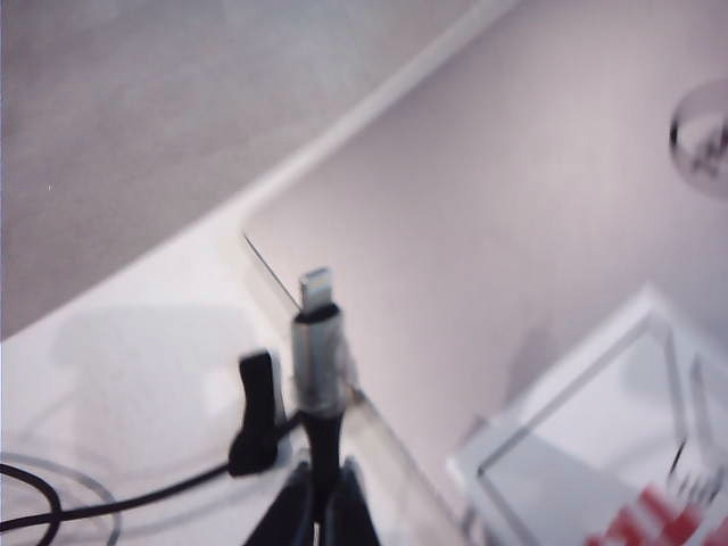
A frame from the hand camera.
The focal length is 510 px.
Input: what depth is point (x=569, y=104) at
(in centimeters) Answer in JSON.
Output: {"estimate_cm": 21.2}
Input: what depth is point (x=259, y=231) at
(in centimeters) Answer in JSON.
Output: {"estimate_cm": 22.4}
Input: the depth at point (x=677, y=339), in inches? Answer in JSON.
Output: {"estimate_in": 6.7}
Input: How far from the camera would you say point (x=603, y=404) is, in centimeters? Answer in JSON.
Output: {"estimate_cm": 16.8}
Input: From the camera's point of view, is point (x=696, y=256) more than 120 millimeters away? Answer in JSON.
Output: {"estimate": true}
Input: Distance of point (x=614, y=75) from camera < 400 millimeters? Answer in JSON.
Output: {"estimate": true}
